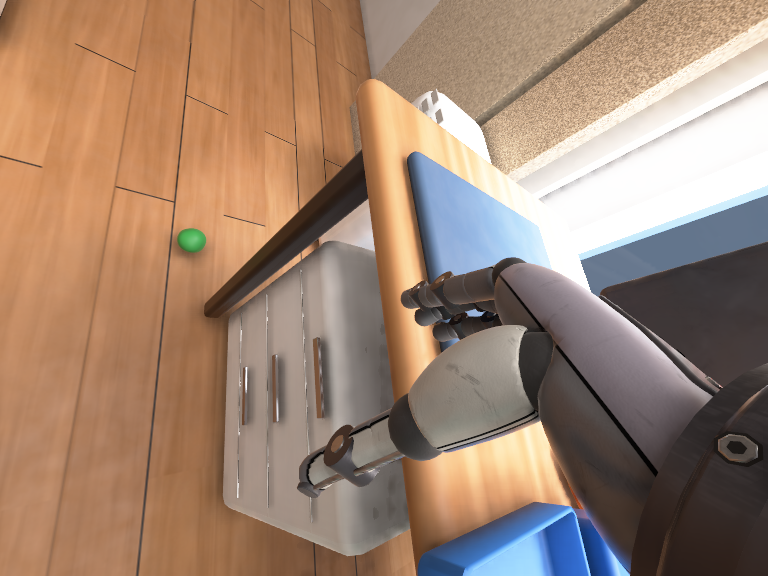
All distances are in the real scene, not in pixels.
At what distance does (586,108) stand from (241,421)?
1.107 metres

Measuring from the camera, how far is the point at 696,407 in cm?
5.1

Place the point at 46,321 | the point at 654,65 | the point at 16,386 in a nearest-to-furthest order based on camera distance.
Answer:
the point at 16,386 < the point at 46,321 < the point at 654,65

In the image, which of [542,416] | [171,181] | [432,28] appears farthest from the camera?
[432,28]

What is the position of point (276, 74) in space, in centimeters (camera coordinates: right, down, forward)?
(-45.3, -89.9, 135.7)

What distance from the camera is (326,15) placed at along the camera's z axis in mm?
1777

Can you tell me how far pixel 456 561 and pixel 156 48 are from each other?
146.0 centimetres

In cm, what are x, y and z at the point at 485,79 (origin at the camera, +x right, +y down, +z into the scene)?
(32.6, -66.9, 103.3)

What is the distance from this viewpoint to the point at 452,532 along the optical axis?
0.721 ft

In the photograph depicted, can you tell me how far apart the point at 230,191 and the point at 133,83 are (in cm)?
38.3

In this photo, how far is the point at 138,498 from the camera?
66.8cm

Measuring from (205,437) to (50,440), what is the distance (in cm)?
27.2

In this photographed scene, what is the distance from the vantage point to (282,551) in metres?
0.811

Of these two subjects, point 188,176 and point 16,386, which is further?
point 188,176

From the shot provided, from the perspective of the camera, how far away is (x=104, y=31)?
93.1 cm

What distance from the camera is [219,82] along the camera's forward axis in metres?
1.146

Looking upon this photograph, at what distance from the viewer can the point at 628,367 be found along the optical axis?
0.059 metres

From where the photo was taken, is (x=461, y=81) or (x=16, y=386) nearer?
(x=16, y=386)

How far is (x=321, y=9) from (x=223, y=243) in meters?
1.608

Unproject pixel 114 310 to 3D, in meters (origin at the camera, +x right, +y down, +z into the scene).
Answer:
(-0.620, 0.052, 0.741)

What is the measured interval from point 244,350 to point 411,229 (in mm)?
616

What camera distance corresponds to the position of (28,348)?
632 mm

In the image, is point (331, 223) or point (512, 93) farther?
point (512, 93)
